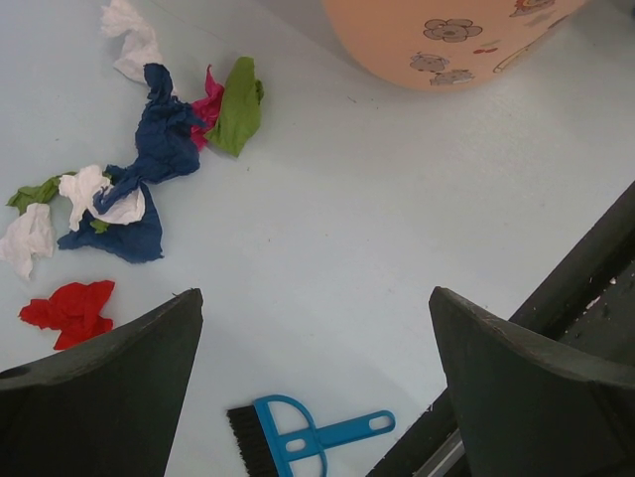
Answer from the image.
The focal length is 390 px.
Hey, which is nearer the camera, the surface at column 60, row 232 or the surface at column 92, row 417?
The surface at column 92, row 417 sits closer.
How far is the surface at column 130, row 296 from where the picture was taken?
39.5 centimetres from the camera.
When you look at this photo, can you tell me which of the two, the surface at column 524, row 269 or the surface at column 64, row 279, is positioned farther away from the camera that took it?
The surface at column 64, row 279 is the farther one.
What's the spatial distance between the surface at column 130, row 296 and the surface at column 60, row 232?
Around 10.3 centimetres, point to point.
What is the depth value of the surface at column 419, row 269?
Roughly 35.5 centimetres.
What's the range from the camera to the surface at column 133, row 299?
It's about 39.4 centimetres away.
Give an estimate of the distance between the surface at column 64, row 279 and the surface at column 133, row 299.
About 8.1 centimetres, straight-line.
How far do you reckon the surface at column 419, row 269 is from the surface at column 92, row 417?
Looks like 30.7 centimetres.
